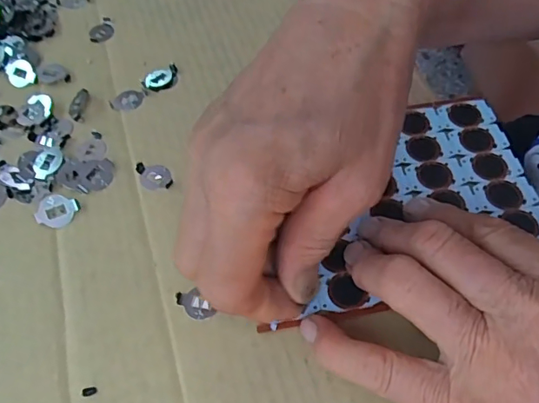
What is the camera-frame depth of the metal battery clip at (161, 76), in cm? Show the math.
Opposite edges: (141, 84), (178, 70)
True span across the line of sight ≈ 2.4 cm
Span in the image = √((178 − 141)² + (84 − 70)²) = 40 px
Focal length ≈ 510 px
Distance = focal length × true span ÷ span in the image = 510 × 2.4 ÷ 40 = 30.6 cm
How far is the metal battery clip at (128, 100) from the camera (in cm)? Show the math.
Opposite edges: (109, 101), (147, 95)
True span across the line of sight ≈ 2.3 cm
Span in the image = √((147 − 109)² + (101 − 95)²) = 38 px
Distance = focal length × true span ÷ span in the image = 510 × 2.3 ÷ 38 = 30.9 cm
